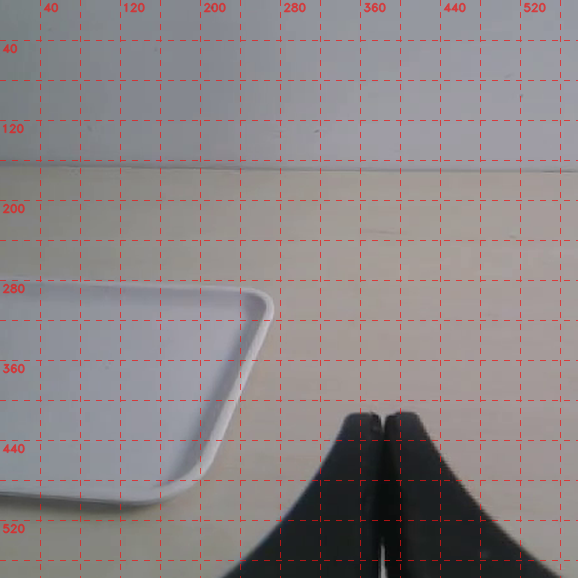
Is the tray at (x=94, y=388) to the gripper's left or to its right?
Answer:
Left.
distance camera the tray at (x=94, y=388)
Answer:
15.5 in.
